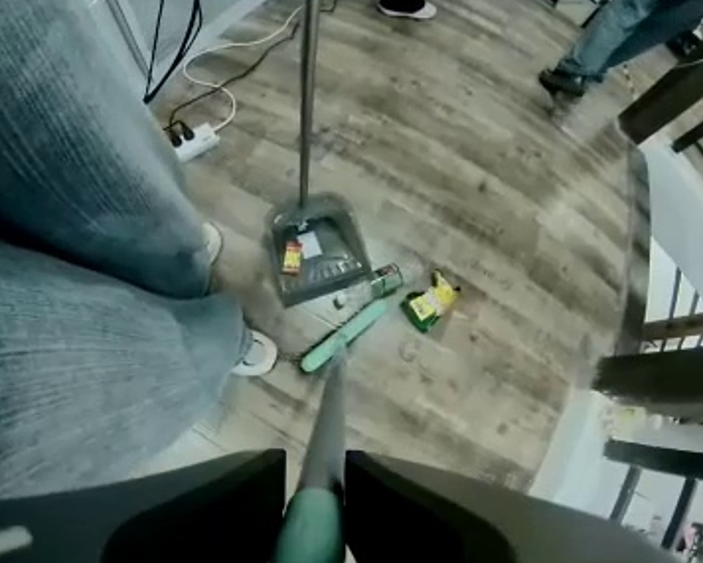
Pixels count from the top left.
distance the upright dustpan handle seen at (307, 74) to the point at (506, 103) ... 1130 mm.
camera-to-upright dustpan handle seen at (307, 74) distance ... 363 mm.
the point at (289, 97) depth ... 945 mm.
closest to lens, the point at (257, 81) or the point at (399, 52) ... The point at (257, 81).
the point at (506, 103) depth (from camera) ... 1112 mm.
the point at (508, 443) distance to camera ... 754 mm.
